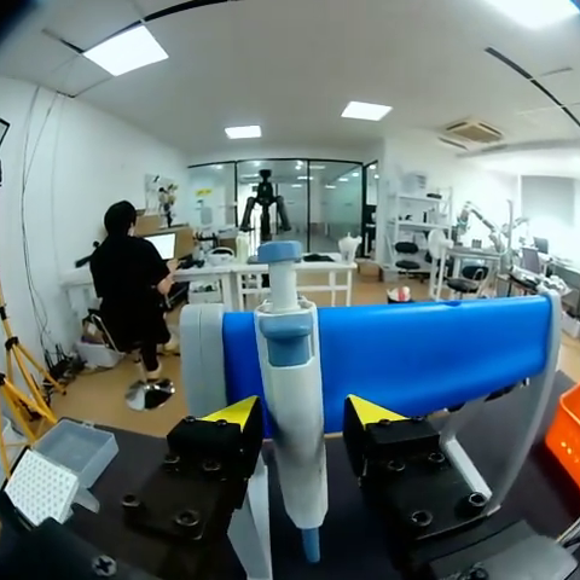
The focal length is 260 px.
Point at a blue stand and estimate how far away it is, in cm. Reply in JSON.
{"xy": [423, 349], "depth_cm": 13.0}
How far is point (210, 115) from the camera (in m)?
2.780
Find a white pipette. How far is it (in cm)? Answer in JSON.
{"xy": [290, 400], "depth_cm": 9.3}
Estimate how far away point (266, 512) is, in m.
0.220
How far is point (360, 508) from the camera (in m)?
0.233
